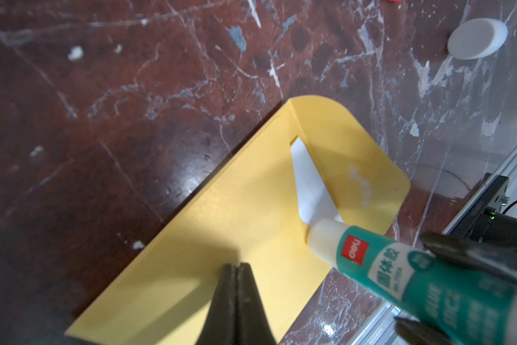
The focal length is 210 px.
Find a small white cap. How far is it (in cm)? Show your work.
Location: (480, 36)
Opposite edges: (473, 19), (481, 57)
Size in the image = √((481 − 473)² + (57 − 19)²) = 39 px
Physical size ≈ 2.4 cm
Distance = focal length × physical size ÷ size in the image = 210 × 2.4 ÷ 39 = 12.9 cm
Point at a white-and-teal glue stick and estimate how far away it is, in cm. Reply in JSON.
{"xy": [482, 309], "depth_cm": 6.1}
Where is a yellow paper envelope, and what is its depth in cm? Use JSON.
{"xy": [238, 222], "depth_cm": 9.2}
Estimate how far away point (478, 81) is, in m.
0.203
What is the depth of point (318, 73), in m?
0.100
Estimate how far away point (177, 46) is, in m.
0.068
